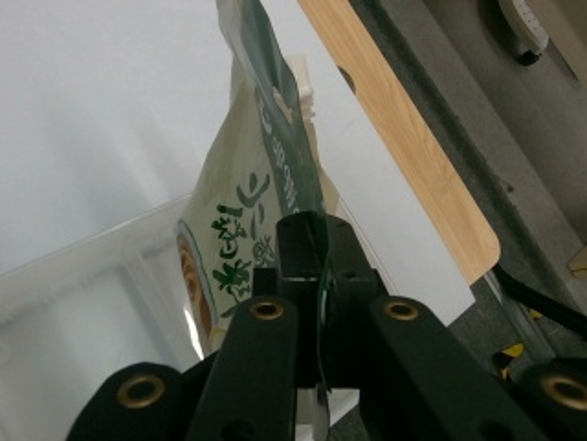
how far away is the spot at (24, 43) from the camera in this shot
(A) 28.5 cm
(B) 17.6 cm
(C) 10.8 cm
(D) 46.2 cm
A
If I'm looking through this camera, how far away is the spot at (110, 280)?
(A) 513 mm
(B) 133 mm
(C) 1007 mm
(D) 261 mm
D
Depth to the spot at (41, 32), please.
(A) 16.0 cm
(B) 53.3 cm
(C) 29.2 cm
C
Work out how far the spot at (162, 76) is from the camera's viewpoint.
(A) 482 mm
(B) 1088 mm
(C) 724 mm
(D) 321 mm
D
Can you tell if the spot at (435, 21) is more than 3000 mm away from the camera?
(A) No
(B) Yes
A
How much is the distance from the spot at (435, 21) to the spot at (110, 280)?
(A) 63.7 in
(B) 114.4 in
A
